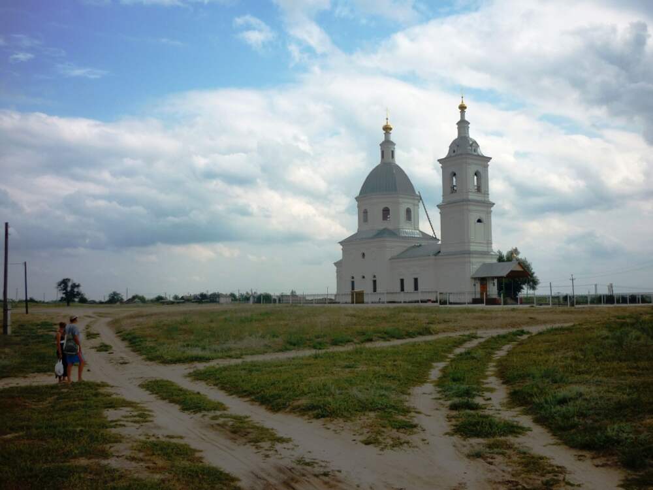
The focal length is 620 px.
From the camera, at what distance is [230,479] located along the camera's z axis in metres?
7.23

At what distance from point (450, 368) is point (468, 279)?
36.1 m

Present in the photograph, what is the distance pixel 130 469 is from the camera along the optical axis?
293 inches

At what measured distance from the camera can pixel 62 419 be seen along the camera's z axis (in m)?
10.2

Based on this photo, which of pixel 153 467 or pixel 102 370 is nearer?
pixel 153 467

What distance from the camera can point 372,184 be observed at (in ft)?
202

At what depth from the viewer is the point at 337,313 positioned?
117ft

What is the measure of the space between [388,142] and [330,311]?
29.3 meters

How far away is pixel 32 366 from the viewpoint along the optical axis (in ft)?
59.0

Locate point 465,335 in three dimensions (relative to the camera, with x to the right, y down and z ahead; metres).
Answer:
(5.79, 3.78, 25.88)

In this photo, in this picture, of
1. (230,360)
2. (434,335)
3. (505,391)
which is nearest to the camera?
(505,391)

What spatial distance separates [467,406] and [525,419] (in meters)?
1.21

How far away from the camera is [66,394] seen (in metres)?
12.8

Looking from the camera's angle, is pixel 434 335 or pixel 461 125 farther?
pixel 461 125

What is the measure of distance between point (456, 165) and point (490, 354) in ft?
118

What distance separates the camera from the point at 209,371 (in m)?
16.2

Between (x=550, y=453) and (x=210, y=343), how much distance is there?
16.6 meters

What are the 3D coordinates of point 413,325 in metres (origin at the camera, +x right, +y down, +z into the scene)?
(4.04, 3.77, 28.95)

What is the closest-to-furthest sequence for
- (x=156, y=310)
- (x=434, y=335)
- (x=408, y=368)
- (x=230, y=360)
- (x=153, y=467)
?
(x=153, y=467) < (x=408, y=368) < (x=230, y=360) < (x=434, y=335) < (x=156, y=310)

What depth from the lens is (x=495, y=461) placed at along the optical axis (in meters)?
7.91

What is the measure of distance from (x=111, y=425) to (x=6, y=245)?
27.7 meters

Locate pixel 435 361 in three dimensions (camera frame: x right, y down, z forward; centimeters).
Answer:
(313, 336, 1784)

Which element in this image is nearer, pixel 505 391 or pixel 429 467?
pixel 429 467
